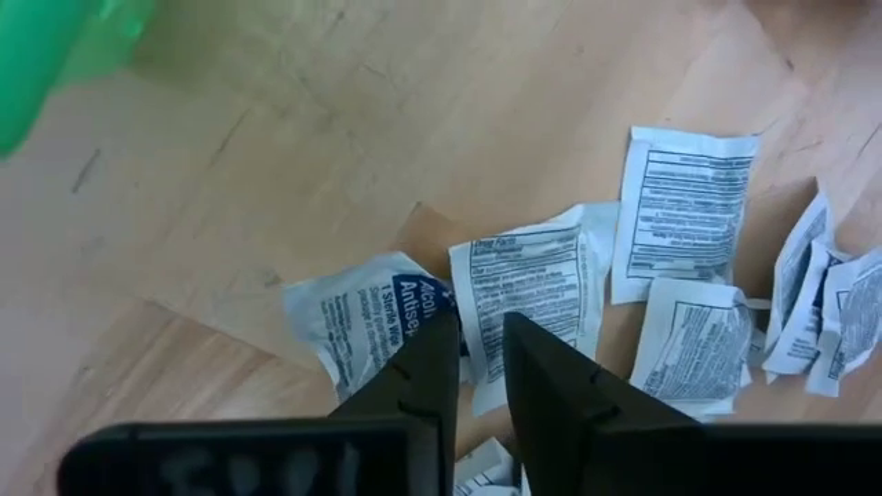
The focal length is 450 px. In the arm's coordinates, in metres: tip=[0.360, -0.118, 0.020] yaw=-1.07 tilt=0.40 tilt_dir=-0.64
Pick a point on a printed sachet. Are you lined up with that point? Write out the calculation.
Printed sachet: at (531, 298)
Spot straight below the gripper: (476, 322)
Gap right in the picture ≈ 0.016 m
Gap up in the picture ≈ 0.005 m
Picture right, in the arm's axes = (cos(yaw), sin(yaw)) = (cos(-1.07), sin(-1.07)) = (0.480, -0.877)
Picture up, in the arm's axes = (-sin(yaw), cos(yaw)) = (0.877, 0.480)
Move = gap right × picture right + gap up × picture up = 0.016 × (0.480, -0.877) + 0.005 × (0.877, 0.480) = (0.012, -0.012) m
New position = tip + move = (0.360, -0.118) + (0.012, -0.012) = (0.372, -0.130) m
Distance to move = √(0.012² + (-0.012)²) = 0.017 m
Lined up (within 0.02 m)? 0.017 < 0.02, so yes
